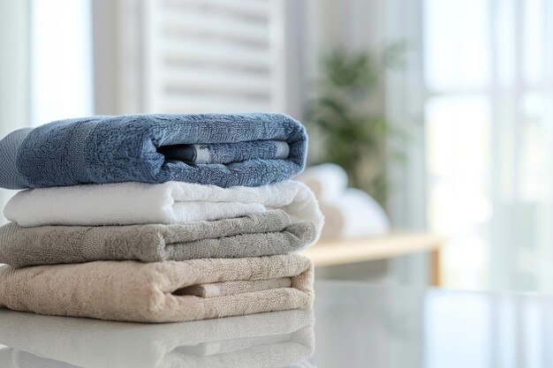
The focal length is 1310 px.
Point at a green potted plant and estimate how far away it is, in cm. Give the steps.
Location: (355, 116)
Opposite edges: (350, 51), (362, 189)
Apparent span = sqrt((362 - 350)^2 + (189 - 51)^2) = 139 px
Physical span ≈ 46.5 cm
Distance from the camera = focal length * physical span / apparent span = 1310 * 46.5 / 139 = 438.2 cm
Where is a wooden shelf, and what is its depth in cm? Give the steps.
Location: (376, 249)
Opposite edges: (302, 252), (442, 245)
Apparent span = sqrt((442 - 302)^2 + (252 - 245)^2) = 140 px
Physical span ≈ 36.8 cm
Distance from the camera = focal length * physical span / apparent span = 1310 * 36.8 / 140 = 344.3 cm
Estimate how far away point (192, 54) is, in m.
3.944
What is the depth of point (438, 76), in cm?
429.2
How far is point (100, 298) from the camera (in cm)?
197.3
